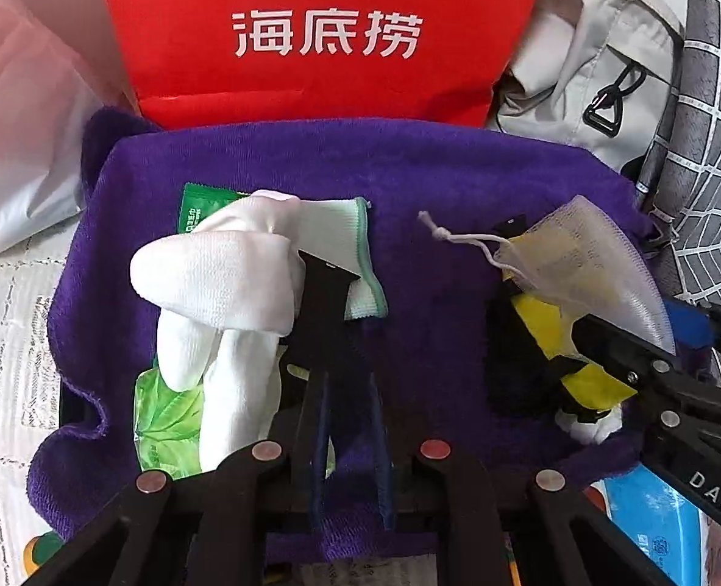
The distance from the green-edged cuff at [340, 239] to the green packet at [169, 409] is 115 millimeters.
Of the purple towel at [415, 177] and the green-edged cuff at [340, 239], the more distant from the viewpoint is the purple towel.
In this image, the depth of the green packet at [169, 409] is roughly 123 millimeters.
